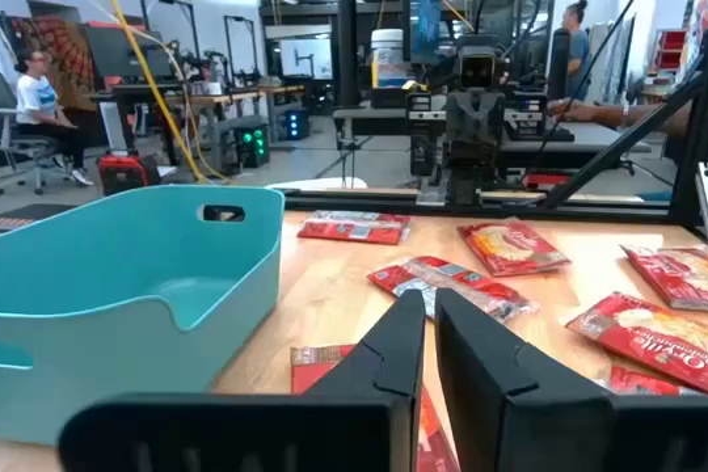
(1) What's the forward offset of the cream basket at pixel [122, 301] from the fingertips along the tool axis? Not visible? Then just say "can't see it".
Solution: can't see it
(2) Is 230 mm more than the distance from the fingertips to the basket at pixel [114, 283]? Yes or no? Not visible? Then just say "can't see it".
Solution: no
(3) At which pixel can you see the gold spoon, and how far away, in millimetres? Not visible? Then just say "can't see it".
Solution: can't see it
